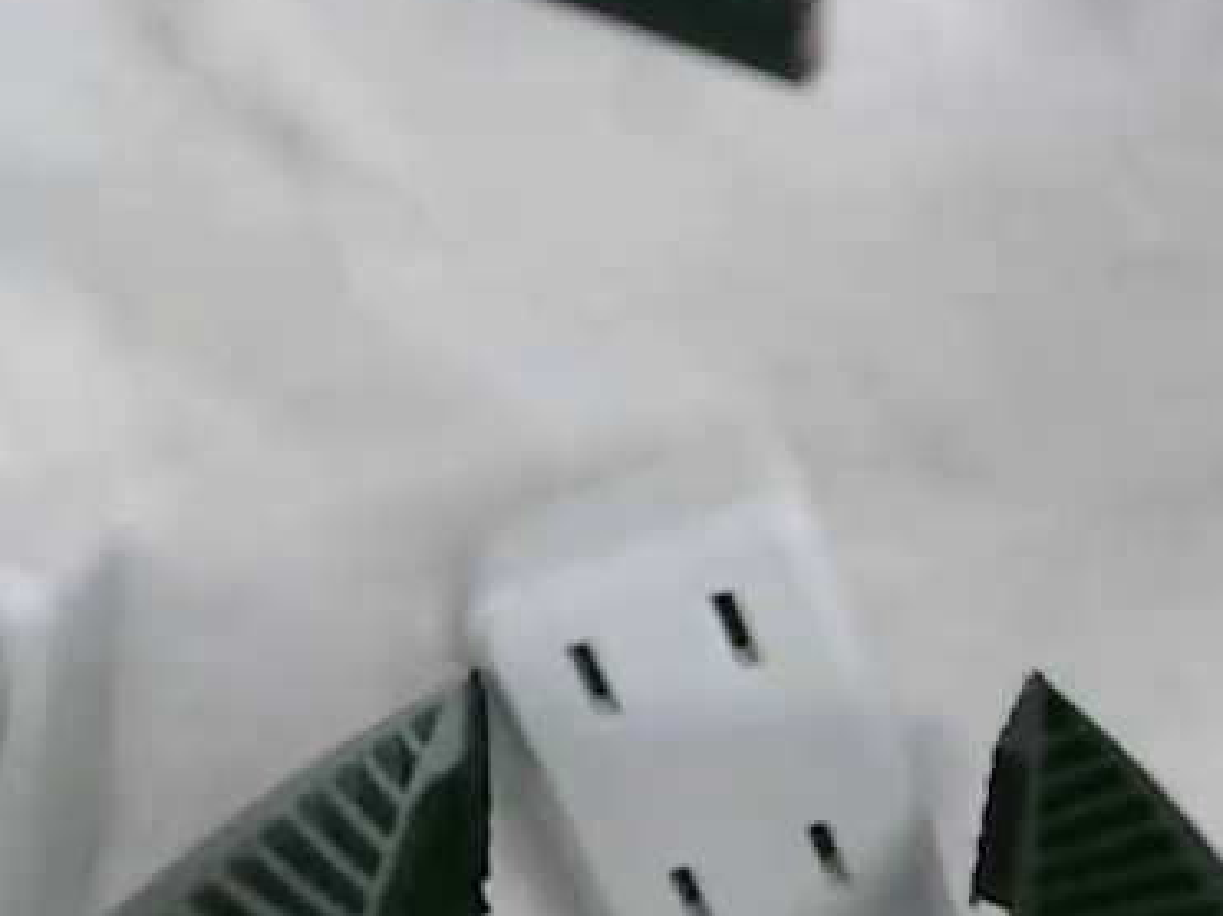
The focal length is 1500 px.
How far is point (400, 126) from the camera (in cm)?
11.5
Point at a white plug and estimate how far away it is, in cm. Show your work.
Pixel: (664, 634)
Edges: (560, 831), (885, 703)
Size in the image = √((885 - 560)² + (831 - 703)²) = 349 px
True size ≈ 2.9 cm
Distance = focal length × true size / size in the image = 1500 × 2.9 / 349 = 12.5 cm
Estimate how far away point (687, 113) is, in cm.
11.4
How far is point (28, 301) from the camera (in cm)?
12.0
